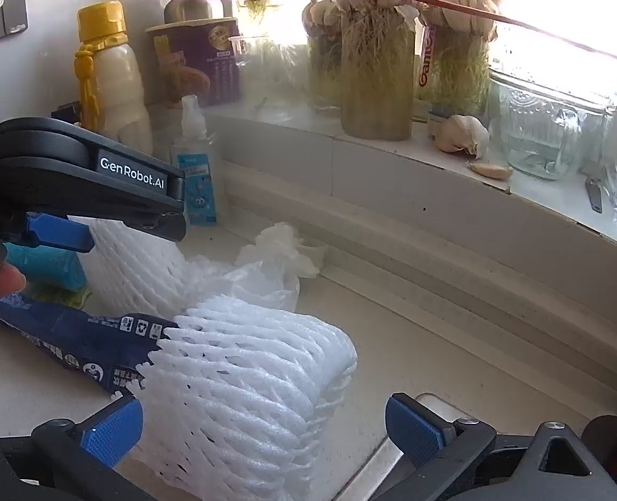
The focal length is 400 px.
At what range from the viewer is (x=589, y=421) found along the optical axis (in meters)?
0.209

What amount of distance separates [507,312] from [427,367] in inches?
2.84

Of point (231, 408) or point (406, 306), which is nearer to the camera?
point (231, 408)

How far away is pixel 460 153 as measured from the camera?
29.2 cm

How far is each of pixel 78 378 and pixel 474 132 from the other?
34.0cm

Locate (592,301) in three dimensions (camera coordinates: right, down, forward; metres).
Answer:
(0.195, 0.026, 0.218)

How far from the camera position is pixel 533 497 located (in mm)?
52

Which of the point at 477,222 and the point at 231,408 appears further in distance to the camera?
the point at 477,222

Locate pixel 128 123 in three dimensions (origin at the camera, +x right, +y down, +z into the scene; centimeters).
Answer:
(-18.5, -14.0, 37.6)

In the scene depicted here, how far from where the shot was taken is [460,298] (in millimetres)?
282

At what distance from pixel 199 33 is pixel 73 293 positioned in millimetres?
296

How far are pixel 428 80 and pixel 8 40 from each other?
0.422m

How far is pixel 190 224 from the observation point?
40.0 centimetres

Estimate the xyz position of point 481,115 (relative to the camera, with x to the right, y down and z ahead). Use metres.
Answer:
(0.138, -0.111, 0.284)

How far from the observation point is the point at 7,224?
4.45 inches

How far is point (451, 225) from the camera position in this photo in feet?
0.910

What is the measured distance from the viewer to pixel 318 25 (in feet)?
1.071

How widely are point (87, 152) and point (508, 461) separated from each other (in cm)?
15.4

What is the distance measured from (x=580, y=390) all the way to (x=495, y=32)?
0.889 feet

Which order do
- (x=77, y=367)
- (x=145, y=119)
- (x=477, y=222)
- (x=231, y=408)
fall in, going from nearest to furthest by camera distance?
(x=231, y=408)
(x=77, y=367)
(x=477, y=222)
(x=145, y=119)

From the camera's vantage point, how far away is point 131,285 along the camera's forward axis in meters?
0.248

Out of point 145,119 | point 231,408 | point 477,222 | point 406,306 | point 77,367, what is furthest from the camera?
point 145,119
